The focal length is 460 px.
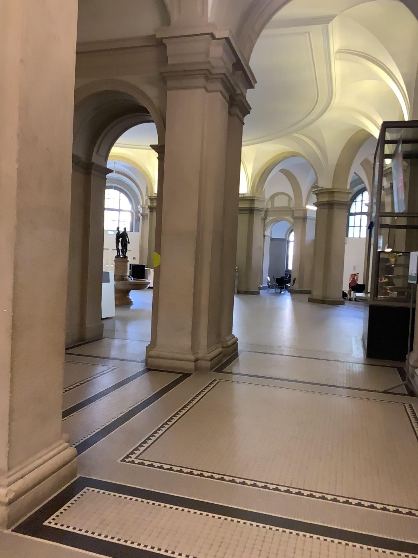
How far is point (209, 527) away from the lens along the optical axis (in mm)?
2723

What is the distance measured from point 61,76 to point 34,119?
1.16 ft

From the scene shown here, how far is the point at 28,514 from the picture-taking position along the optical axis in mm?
2727

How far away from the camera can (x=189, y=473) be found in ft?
11.1

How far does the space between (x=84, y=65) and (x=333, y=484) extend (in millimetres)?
3474

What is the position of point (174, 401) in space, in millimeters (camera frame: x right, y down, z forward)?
(-364, 1370, 4965)

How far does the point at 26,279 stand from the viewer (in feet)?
9.04

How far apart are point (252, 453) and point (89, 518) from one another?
4.88 ft

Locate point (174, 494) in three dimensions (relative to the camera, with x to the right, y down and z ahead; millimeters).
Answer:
(-225, 1465, 3066)

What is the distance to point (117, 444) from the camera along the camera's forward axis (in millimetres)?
3816

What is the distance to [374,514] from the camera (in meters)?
2.96

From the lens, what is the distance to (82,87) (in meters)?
3.35

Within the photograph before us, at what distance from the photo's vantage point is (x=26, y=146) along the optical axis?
2775mm

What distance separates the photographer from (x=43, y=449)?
2994mm

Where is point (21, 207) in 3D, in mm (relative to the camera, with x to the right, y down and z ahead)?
(-1092, -385, 2717)

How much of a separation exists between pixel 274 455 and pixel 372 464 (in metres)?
0.78
